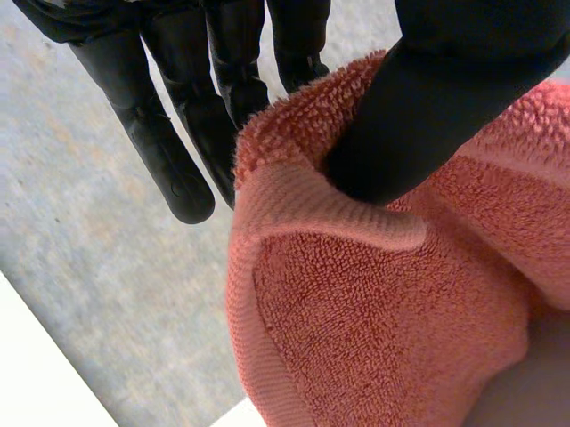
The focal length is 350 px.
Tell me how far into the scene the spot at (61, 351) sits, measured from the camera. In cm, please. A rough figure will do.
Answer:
60 cm
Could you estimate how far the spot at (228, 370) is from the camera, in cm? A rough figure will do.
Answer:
65 cm
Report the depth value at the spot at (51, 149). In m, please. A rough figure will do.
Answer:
0.63 m
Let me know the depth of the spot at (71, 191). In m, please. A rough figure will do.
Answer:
0.63 m
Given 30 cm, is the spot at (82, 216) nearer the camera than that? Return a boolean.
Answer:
false
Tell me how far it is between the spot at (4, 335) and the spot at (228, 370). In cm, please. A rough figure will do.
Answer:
36 cm
